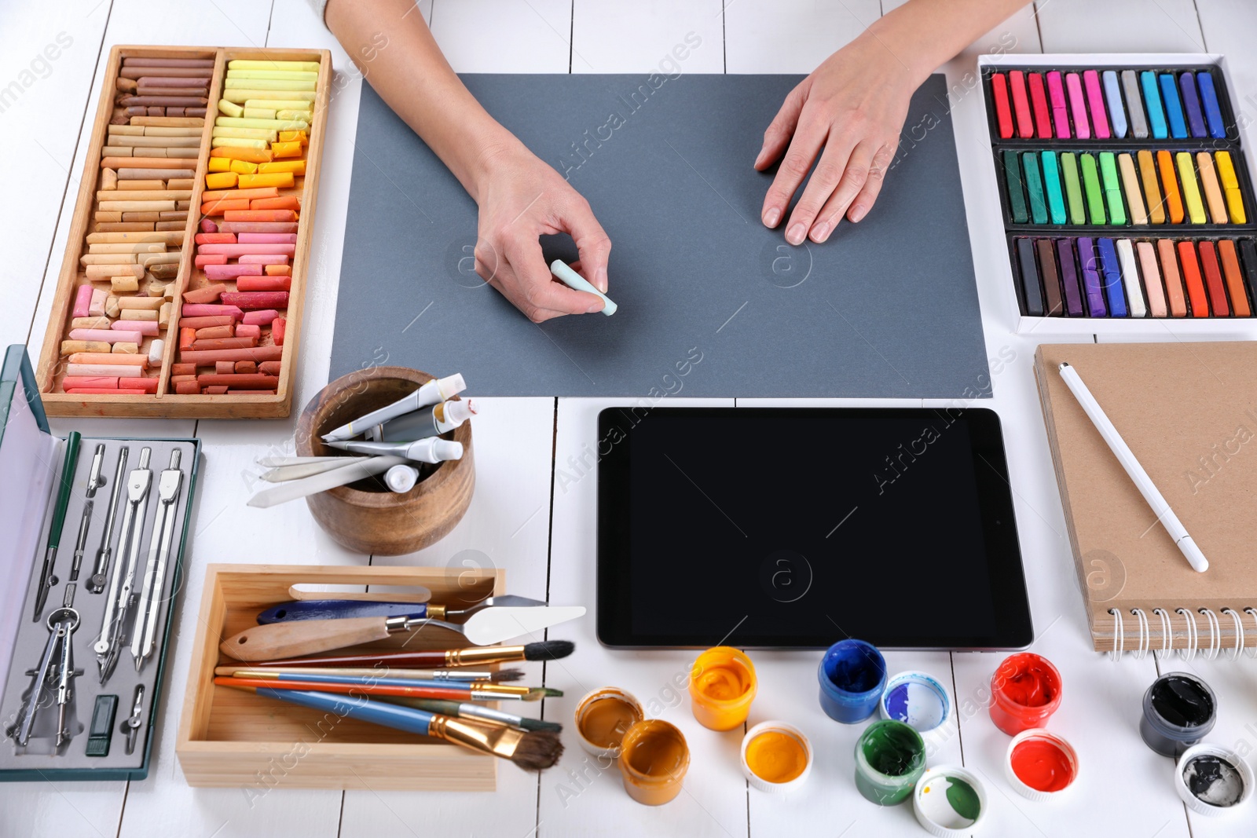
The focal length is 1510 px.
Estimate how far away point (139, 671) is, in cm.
85.3
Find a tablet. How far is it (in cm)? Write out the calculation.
Position in the image: (808, 528)
Endpoints: (601, 521), (1016, 539)
Size in pixels = √((1016 - 601)² + (539 - 521)²) = 415 px
Actual size ≈ 24.9 cm
Depth = focal length × actual size / size in pixels = 1510 × 24.9 / 415 = 90.6 cm
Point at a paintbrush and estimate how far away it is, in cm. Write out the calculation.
Position in the image: (390, 687)
Endpoints: (214, 680), (551, 695)
Size in pixels = √((551 - 214)² + (695 - 680)²) = 337 px
Actual size ≈ 18.4 cm
Depth = focal length × actual size / size in pixels = 1510 × 18.4 / 337 = 82.4 cm
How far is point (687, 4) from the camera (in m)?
1.154
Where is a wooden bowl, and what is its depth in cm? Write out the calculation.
Position in the image: (370, 495)
Endpoints: (337, 379), (423, 548)
Size in pixels = √((423 - 337)² + (548 - 379)²) = 190 px
Actual size ≈ 10.7 cm
Depth = focal length × actual size / size in pixels = 1510 × 10.7 / 190 = 85.0 cm
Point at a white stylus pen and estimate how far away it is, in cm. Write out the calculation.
Position in the image: (1134, 469)
Endpoints: (1061, 366), (1204, 569)
Size in pixels = √((1204 - 1061)² + (569 - 366)²) = 248 px
Actual size ≈ 15.2 cm
Depth = focal length × actual size / size in pixels = 1510 × 15.2 / 248 = 92.5 cm
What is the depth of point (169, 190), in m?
1.028
